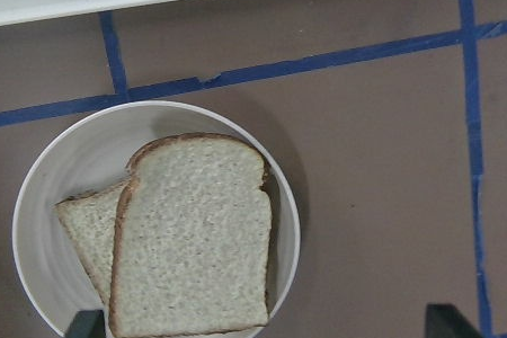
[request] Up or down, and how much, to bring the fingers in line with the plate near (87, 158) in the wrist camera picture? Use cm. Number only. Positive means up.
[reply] 1.5
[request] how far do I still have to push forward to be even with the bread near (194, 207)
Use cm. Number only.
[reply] 17.6
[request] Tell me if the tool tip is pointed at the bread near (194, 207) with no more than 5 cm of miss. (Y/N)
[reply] Y
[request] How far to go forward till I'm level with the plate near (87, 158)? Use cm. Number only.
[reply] 21.0
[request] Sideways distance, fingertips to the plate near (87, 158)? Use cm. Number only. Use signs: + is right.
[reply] -10.8
